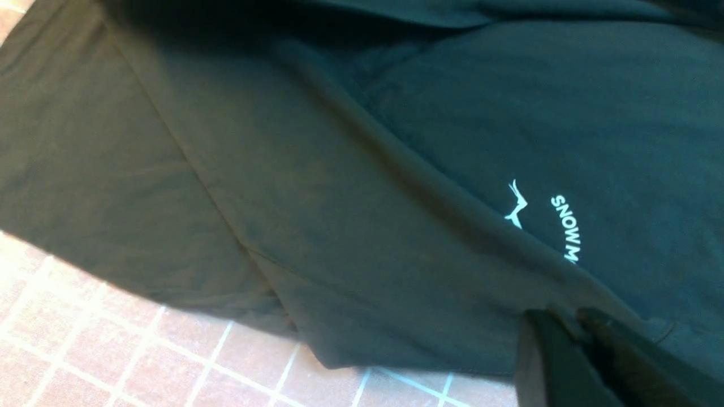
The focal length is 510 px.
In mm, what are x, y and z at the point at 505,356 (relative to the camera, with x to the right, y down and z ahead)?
(82, 88, 315)

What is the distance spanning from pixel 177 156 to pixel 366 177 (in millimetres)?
145

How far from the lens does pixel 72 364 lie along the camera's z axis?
1.111 feet

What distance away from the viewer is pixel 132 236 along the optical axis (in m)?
0.37

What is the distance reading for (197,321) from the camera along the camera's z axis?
0.34m

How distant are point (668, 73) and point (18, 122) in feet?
1.64

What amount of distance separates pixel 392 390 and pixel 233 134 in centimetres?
21.8

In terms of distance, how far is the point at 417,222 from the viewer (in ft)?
1.16

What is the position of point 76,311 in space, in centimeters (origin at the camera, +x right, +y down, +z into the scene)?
(-20.2, 6.7, 35.2)

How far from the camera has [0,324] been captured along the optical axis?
13.87 inches

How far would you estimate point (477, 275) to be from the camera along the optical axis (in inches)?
13.21

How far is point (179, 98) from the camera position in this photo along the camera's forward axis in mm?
403

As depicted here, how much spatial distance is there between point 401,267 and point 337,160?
3.68 inches

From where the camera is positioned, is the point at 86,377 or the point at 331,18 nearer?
the point at 86,377

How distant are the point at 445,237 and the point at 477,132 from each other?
0.279 feet

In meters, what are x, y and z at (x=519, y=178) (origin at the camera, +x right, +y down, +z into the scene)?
(0.103, -0.024, 0.361)

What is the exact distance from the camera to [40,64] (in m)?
0.43

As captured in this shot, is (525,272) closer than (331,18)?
Yes

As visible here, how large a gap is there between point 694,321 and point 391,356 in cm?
18.9

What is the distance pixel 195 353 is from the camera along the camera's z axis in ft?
1.10
